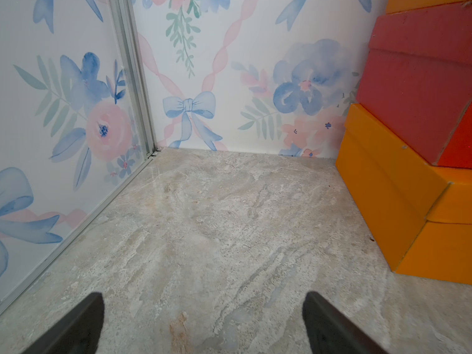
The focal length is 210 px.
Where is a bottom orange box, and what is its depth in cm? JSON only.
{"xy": [434, 212], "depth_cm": 19.0}
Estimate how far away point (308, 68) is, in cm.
42.5
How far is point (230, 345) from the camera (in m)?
0.194
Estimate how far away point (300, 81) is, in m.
0.438
